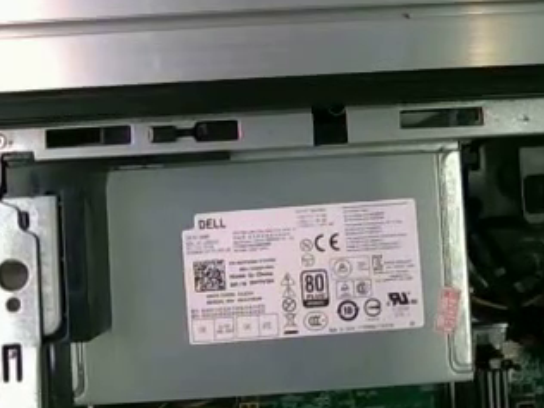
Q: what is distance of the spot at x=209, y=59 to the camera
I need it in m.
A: 0.382 m
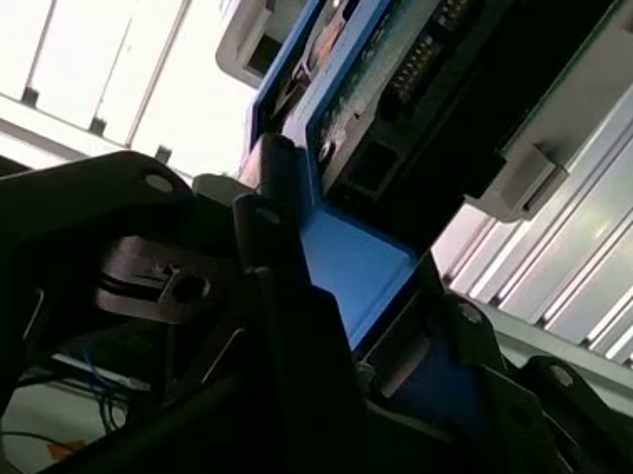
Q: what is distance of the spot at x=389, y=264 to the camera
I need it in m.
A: 0.137 m
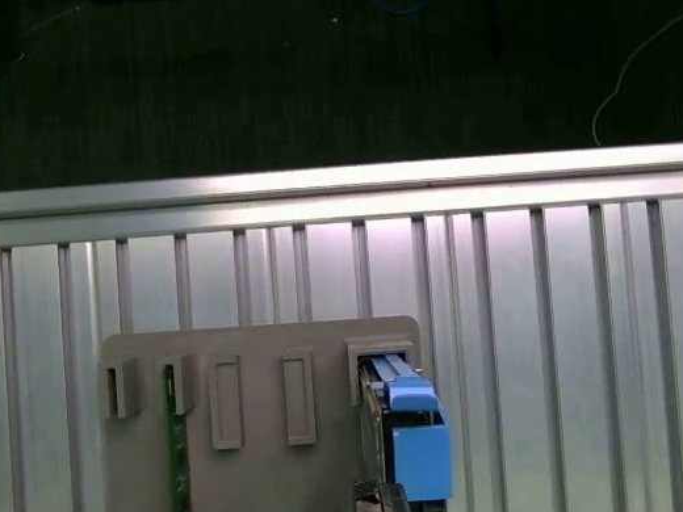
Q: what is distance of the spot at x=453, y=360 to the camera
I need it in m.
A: 0.341 m
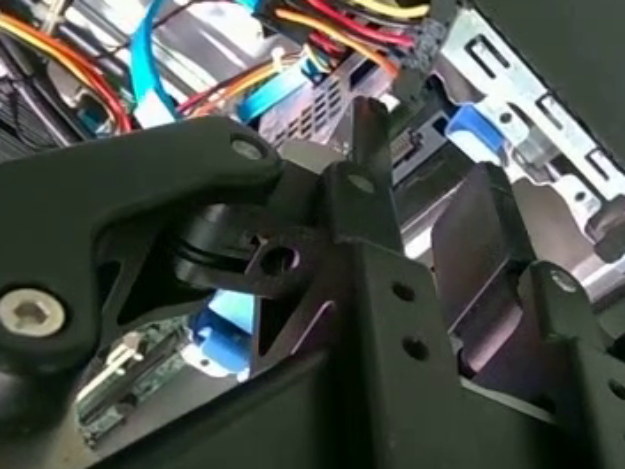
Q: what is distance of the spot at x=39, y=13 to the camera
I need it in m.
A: 0.255 m
